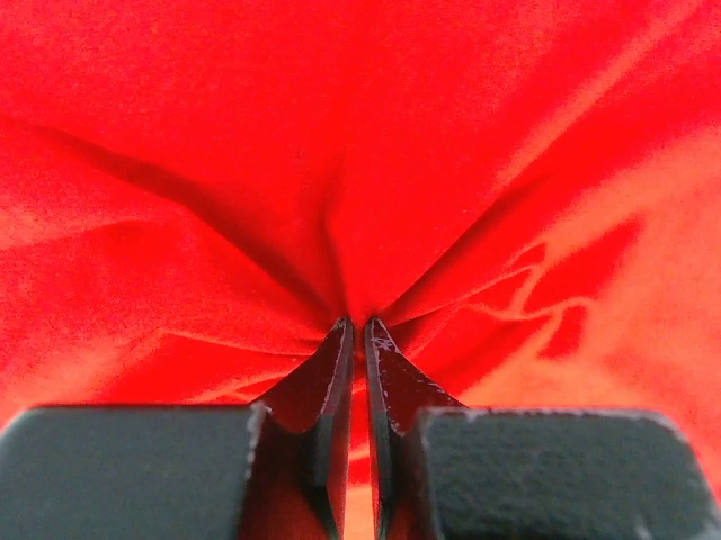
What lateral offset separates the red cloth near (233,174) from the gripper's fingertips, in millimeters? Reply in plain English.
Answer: Roughly 35 mm to the left for the red cloth near (233,174).
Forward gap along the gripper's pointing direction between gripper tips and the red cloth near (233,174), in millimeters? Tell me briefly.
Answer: It's 20 mm.
